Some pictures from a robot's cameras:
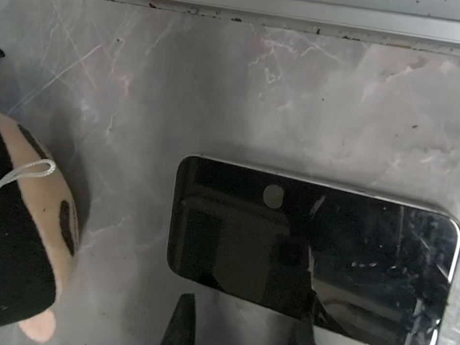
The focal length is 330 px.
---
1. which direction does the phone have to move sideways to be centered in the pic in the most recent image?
left
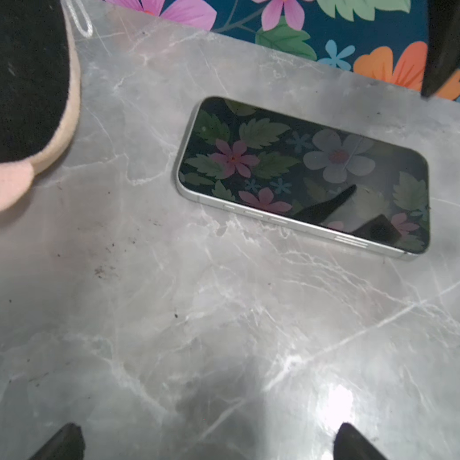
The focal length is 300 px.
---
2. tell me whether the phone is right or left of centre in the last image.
right
